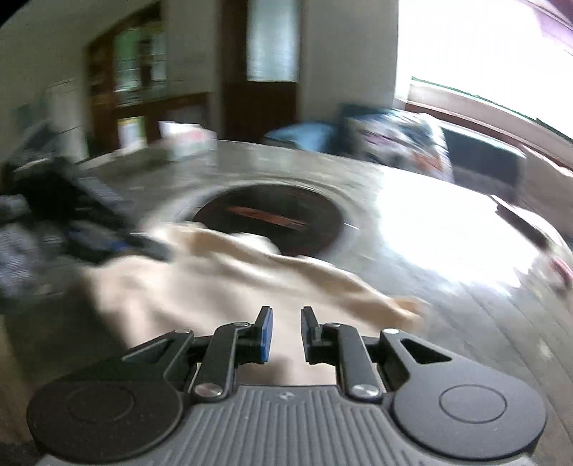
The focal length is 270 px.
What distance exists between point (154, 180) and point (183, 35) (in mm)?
2670

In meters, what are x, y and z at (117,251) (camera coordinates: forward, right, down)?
(0.234, -0.173, 0.002)

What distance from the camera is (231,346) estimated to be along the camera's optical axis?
78 mm

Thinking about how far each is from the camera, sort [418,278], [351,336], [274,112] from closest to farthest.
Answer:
[351,336] → [418,278] → [274,112]

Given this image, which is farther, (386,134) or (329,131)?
(329,131)

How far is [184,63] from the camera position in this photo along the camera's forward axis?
214.2cm

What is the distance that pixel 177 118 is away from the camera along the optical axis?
2.473 meters

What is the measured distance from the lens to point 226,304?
0.205 meters

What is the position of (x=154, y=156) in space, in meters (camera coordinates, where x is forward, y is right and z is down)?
(0.656, -0.371, -0.263)

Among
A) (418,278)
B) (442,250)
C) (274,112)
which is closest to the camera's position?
(418,278)

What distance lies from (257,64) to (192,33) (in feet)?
2.643

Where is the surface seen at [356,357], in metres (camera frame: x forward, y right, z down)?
(0.071, 0.020, 0.031)

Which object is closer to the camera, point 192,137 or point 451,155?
point 192,137

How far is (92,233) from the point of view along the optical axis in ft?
0.743

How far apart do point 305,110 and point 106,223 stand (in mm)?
2096

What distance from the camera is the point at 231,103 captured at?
2328 millimetres

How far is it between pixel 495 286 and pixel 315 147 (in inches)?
55.27

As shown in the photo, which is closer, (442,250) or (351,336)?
(351,336)

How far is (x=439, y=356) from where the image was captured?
0.067 metres

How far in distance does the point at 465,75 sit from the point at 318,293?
2.780 meters

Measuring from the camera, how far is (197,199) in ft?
1.390

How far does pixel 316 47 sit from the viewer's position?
1.629m

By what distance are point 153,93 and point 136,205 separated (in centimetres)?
283.1
